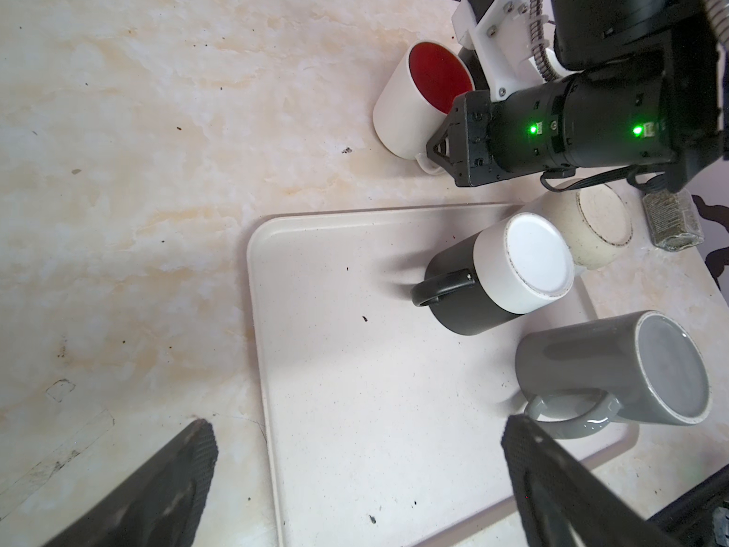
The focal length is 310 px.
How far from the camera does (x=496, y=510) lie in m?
0.277

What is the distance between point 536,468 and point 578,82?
20.4 cm

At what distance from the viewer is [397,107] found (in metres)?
0.317

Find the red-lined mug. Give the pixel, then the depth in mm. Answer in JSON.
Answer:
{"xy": [400, 115], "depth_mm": 319}

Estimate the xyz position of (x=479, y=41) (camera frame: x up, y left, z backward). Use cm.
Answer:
(17.0, -8.9, -24.0)

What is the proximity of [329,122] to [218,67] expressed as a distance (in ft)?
0.418

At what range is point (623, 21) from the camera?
0.486 ft

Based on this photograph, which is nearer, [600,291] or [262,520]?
[262,520]

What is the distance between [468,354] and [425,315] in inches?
2.20

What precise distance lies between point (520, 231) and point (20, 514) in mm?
371

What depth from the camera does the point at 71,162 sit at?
250mm

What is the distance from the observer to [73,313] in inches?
8.73

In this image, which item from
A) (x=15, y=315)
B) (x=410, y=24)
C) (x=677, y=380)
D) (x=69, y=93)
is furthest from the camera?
(x=410, y=24)

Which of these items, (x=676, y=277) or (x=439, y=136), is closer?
(x=439, y=136)

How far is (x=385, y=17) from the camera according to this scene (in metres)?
0.442

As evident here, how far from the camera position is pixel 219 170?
29.0 cm

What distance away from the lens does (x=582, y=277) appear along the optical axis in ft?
1.346

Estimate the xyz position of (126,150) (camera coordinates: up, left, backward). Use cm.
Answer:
(10.1, 21.0, -26.7)
